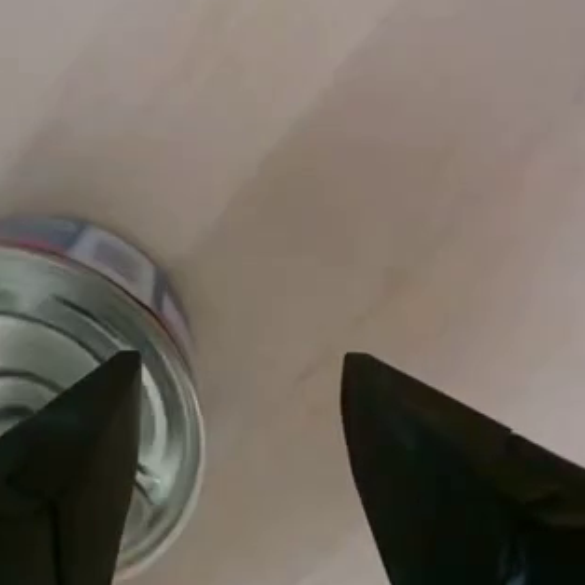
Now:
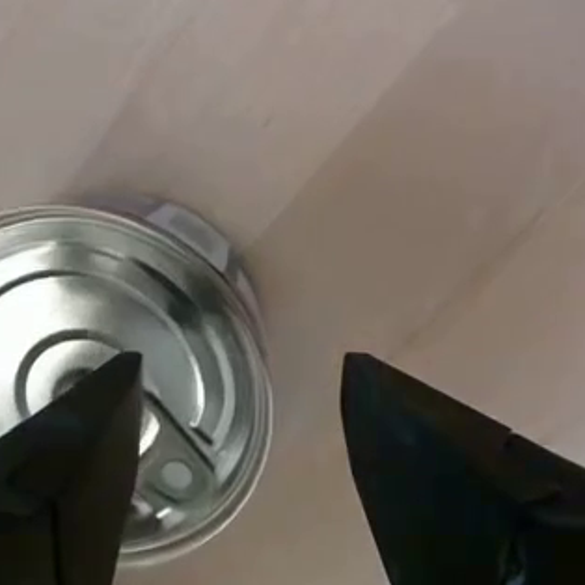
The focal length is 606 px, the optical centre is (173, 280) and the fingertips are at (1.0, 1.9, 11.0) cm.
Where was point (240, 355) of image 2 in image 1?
[172, 391]
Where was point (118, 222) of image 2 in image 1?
[42, 261]
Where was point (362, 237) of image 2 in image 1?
[286, 251]
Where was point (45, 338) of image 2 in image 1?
out of view
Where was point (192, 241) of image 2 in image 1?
[117, 274]
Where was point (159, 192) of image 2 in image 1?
[79, 215]
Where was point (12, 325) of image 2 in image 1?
out of view
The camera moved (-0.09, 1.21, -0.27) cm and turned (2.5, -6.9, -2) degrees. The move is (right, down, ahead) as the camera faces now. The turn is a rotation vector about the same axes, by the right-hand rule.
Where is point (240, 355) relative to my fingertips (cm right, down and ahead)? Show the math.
Same point in image 1: (172, 391)
Lens distortion: small
Corrected for the turn = (172, 391) rotated by (-2.5, 6.9, 2) degrees = (241, 421)
Parallax in y = 421 − 355 = 66 px
Pixels from centre = 421 − 280 = 141 px
Depth = (focal length × move down − pixels from centre × move ahead) / parallax = (606 × 1.21 − 141 × (-0.27)) / 66 = (733.26 − (-38.07)) / 66 = 771.33 / 66 = 11.7 cm
Right of the camera = (x − centre x) × depth / focal length = (240 − 173) × 11.7 / 606 = 1.3 cm
Down from the camera = (y − centre y) × depth / focal length = (355 − 280) × 11.7 / 606 = 1.4 cm
Offset = (right, down, depth) − fingertips = (1.3, 1.4, 11.7) − (1.0, 1.9, 11.0) = (0.3, -0.5, 0.7) cm
Between the fingers? maybe
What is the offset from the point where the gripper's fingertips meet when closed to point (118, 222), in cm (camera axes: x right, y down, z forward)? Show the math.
Same point in image 1: (42, 261)
Lens distortion: small
Corrected for the turn = (42, 261) rotated by (-2.5, 6.9, 2) degrees = (117, 284)
Parallax in y = 284 − 222 = 62 px
Pixels from centre = 284 − 280 = 4 px
Depth = (focal length × move down − pixels from centre × move ahead) / parallax = (606 × 1.21 − 4 × (-0.27)) / 62 = (733.26 − (-1.08)) / 62 = 734.34 / 62 = 11.8 cm
Right of the camera = (x − centre x) × depth / focal length = (118 − 173) × 11.8 / 606 = -1.1 cm
Down from the camera = (y − centre y) × depth / focal length = (222 − 280) × 11.8 / 606 = -1.1 cm
Offset = (right, down, depth) − fingertips = (-1.1, -1.1, 11.8) − (1.0, 1.9, 11.0) = (-2.1, -3.0, 0.8) cm
Between the fingers? no
